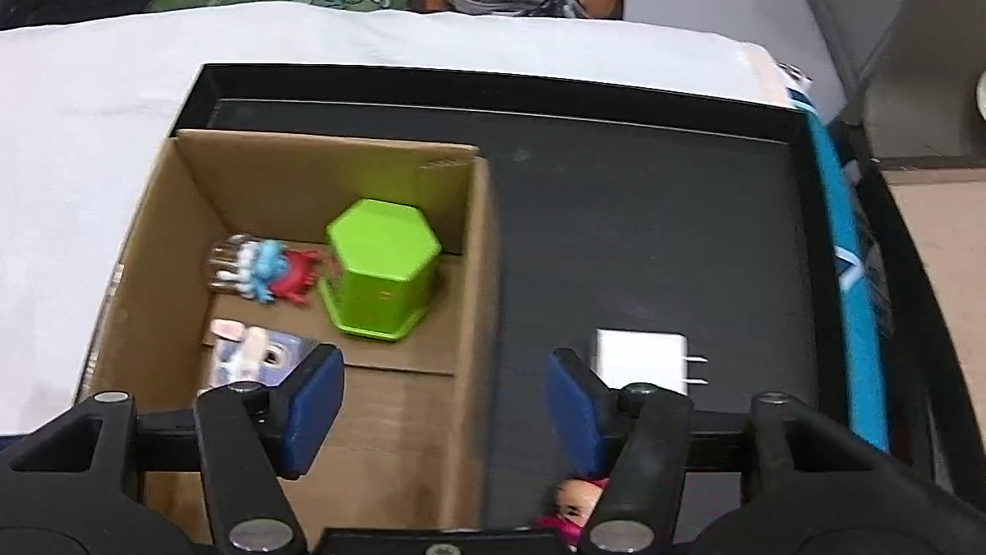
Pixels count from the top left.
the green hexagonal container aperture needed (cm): 5.0
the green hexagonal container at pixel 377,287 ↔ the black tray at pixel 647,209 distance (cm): 18.0
